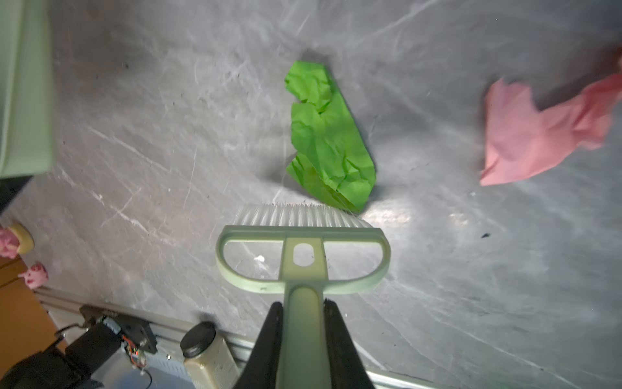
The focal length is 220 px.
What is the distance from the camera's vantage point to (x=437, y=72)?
0.134m

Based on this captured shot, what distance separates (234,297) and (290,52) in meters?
0.263

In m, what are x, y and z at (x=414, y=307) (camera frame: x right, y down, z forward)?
(0.099, 0.100, 0.194)

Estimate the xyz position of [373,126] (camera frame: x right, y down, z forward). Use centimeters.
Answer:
(5.0, -4.1, 15.7)

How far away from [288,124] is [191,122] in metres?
0.101

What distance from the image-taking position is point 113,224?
1.031ft

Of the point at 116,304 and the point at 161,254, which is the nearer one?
the point at 161,254

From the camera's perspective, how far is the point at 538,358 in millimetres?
172

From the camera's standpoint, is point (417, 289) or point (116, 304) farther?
point (116, 304)

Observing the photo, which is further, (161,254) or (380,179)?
(161,254)

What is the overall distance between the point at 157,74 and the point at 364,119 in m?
0.193

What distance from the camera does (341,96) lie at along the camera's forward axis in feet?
0.514

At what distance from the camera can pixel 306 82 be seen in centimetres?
15.5

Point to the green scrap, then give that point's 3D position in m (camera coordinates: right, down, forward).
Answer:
(328,141), at (0.018, -0.032, 0.162)

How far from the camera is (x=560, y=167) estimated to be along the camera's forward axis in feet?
0.429

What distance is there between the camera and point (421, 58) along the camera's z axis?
0.135m

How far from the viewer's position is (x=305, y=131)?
16.4cm

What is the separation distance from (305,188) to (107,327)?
0.487m
